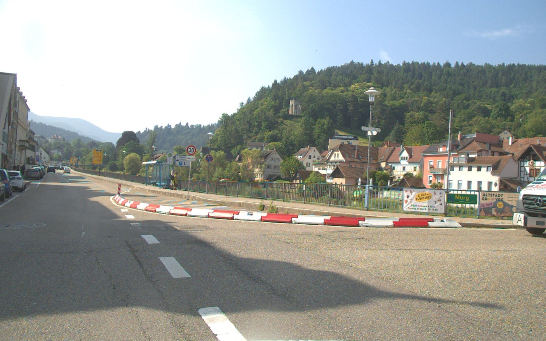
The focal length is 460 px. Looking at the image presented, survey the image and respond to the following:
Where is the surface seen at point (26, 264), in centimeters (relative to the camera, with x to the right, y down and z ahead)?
(-373, 135, 705)

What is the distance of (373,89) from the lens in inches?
675

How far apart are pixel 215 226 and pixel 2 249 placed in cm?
524

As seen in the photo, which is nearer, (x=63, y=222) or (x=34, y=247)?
(x=34, y=247)

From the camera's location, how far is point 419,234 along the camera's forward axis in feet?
37.8

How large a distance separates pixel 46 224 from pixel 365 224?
8.74 meters

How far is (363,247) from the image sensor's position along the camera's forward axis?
9164mm

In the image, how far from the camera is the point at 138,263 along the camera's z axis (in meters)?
7.24

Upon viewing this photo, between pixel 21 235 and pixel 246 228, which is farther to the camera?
pixel 246 228

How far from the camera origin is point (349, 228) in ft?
42.1

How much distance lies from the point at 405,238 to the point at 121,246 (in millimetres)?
6198

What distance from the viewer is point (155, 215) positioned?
1618cm

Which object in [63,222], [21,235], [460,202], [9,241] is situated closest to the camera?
[9,241]

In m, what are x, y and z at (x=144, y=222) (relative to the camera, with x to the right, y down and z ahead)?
(-3.72, 1.45, 13.52)

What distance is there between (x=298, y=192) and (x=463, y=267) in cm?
1433

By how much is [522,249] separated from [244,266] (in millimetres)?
5810

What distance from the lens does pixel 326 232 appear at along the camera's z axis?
11.5 meters

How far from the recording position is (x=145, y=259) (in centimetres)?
761

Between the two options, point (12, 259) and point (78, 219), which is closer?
point (12, 259)

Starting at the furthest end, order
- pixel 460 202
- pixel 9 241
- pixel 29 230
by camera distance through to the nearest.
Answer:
1. pixel 460 202
2. pixel 29 230
3. pixel 9 241

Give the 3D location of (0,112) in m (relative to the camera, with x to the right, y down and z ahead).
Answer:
(-31.07, -6.32, 53.18)

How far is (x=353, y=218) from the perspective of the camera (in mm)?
13781

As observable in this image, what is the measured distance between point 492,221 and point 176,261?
414 inches
